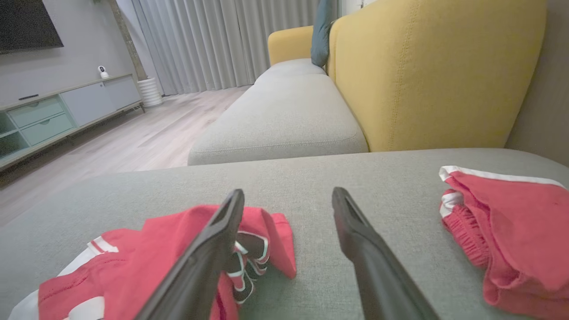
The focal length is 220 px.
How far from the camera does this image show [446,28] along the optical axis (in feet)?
1.323

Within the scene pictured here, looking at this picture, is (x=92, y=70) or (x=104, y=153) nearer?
(x=104, y=153)

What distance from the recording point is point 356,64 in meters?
0.779

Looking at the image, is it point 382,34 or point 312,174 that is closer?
point 312,174

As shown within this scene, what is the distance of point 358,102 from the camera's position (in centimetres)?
75.7

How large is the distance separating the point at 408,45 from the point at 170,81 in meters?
4.219

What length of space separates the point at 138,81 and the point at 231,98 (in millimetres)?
1343

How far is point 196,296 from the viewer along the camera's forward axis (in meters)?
0.062

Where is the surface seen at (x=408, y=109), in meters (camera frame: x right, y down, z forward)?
(0.285, -0.158, 0.498)

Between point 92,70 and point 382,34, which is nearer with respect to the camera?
point 382,34

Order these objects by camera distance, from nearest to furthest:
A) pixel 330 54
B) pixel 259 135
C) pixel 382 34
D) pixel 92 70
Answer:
pixel 382 34, pixel 259 135, pixel 330 54, pixel 92 70

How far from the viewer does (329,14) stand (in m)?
1.559

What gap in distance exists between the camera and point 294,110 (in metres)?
0.771

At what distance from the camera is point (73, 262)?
0.243 m

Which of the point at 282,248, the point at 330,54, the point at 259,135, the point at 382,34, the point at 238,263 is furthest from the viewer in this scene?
the point at 330,54

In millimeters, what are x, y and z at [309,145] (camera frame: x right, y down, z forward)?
(70, -93, 624)

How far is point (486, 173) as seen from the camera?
0.812 ft

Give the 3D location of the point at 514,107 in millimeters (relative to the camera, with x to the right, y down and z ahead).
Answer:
(517, -159, 465)

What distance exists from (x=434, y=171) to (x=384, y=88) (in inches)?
10.43

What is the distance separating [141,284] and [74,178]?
183.6 cm

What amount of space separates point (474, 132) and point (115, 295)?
703 millimetres

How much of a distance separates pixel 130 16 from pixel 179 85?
112.8cm

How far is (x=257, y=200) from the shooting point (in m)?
0.339
